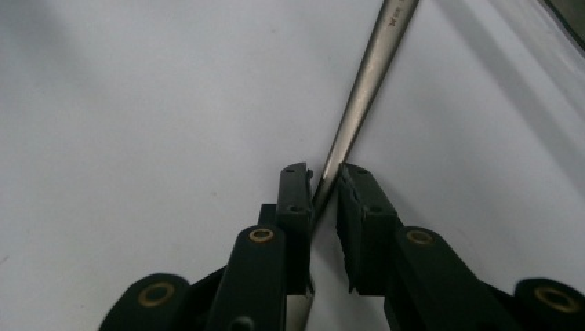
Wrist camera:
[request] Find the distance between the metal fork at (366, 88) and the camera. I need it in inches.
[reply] 4.4 inches or so.
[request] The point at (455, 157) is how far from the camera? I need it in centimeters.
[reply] 10.8 centimeters or so.
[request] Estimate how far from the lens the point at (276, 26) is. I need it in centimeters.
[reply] Roughly 11.9 centimeters from the viewpoint.
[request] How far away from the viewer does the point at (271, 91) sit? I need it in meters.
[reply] Somewhere near 0.115 meters.
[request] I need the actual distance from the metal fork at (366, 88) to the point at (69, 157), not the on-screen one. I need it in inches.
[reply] approx 4.7 inches
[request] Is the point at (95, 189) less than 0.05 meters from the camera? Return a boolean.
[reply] False
